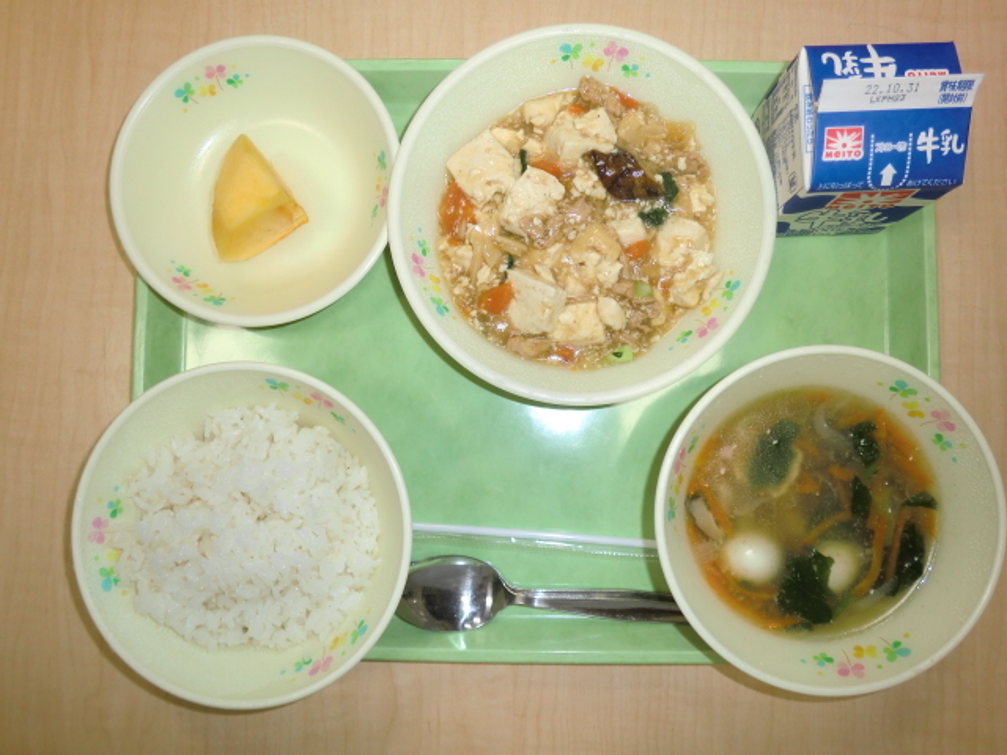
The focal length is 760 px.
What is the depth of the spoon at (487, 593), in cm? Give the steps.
Edge pixels: (397, 604), (676, 602)
Real span parallel to the image plane ≈ 12.2 cm
Span in the image = √((676 − 397)² + (604 − 602)²) = 279 px
Distance from the camera = focal length × real span ÷ span in the image = 760 × 12.2 ÷ 279 = 33.2 cm
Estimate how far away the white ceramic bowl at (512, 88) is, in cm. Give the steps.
Edge pixels: (388, 213), (776, 213)
Real span parallel to the image plane ≈ 16.9 cm
Span in the image = 776 − 388 = 388 px
Distance from the camera = focal length × real span ÷ span in the image = 760 × 16.9 ÷ 388 = 33.1 cm
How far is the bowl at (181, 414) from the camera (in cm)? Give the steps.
Edge pixels: (242, 361), (242, 711)
Real span parallel to the image plane ≈ 14.8 cm
Span in the image = 711 − 361 = 350 px
Distance from the camera = focal length × real span ÷ span in the image = 760 × 14.8 ÷ 350 = 32.1 cm
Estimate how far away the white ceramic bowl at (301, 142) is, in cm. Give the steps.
Edge pixels: (252, 35), (252, 326)
Real span parallel to the image plane ≈ 12.9 cm
Span in the image = 326 − 35 = 291 px
Distance from the camera = focal length × real span ÷ span in the image = 760 × 12.9 ÷ 291 = 33.7 cm
